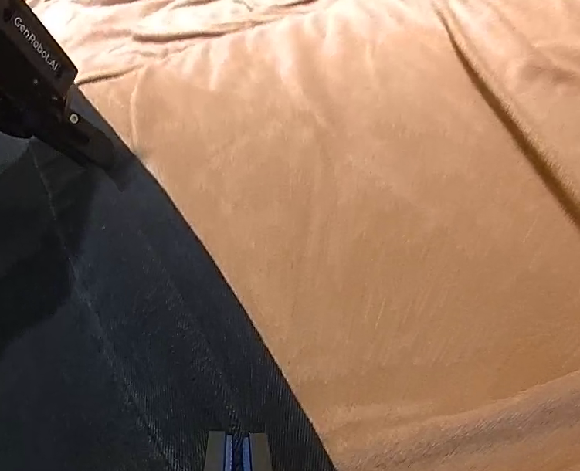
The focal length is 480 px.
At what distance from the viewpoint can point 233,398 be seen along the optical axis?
0.410 ft

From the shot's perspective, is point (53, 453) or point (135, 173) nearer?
point (53, 453)

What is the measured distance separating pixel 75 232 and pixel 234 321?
8.0cm

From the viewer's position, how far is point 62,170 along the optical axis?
20.3 cm

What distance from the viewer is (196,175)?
0.21 metres

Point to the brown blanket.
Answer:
[473,229]

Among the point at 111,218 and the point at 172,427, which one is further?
the point at 111,218

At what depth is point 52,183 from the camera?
19.7 centimetres

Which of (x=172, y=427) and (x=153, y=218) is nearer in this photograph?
(x=172, y=427)

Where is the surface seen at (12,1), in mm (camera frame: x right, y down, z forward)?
(-98, -94, 147)

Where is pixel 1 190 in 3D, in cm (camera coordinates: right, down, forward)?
(-13.2, -2.6, 20.0)

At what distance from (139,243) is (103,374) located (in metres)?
0.05

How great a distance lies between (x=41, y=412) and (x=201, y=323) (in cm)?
6.2

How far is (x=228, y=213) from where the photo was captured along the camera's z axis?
189 mm

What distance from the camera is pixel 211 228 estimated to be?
7.29 inches

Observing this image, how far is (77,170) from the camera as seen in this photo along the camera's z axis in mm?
202

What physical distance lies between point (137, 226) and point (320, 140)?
0.281 ft

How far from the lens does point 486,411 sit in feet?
0.41
